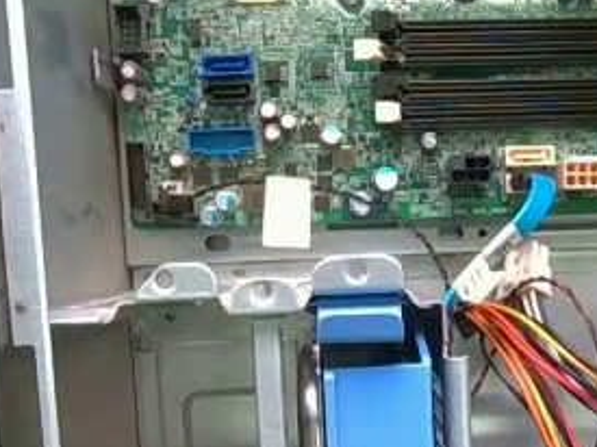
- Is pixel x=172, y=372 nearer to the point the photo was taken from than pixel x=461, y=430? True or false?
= False.
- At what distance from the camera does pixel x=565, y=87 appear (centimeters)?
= 30.1
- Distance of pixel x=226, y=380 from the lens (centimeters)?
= 32.4
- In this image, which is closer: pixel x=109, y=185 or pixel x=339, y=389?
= pixel x=339, y=389
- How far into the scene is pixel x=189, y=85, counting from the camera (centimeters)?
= 31.3
